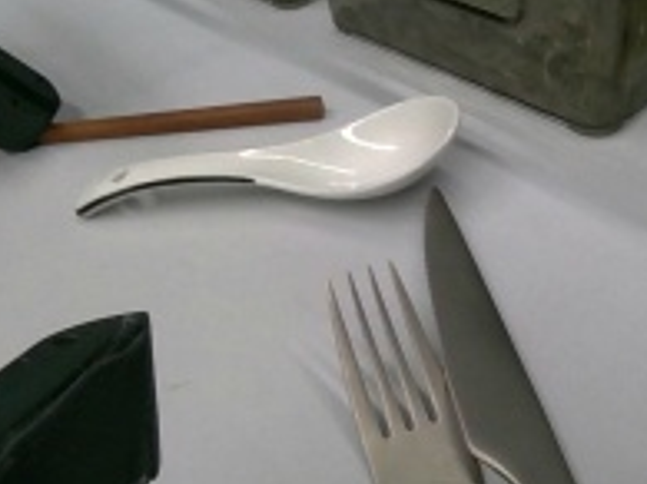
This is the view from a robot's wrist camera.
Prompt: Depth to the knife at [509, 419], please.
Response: 15.9 cm.

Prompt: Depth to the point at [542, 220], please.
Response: 21.0 cm.

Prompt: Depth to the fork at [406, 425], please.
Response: 16.8 cm.

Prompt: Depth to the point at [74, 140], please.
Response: 29.9 cm.

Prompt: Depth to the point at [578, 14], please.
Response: 21.3 cm.

